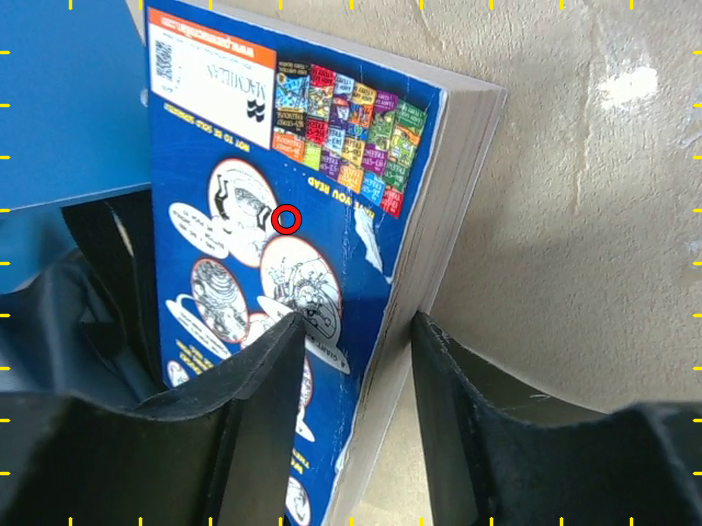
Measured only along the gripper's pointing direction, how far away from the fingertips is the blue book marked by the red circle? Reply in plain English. Approximately 0.6 in.
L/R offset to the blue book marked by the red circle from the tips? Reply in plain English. From here, 0.8 in left.
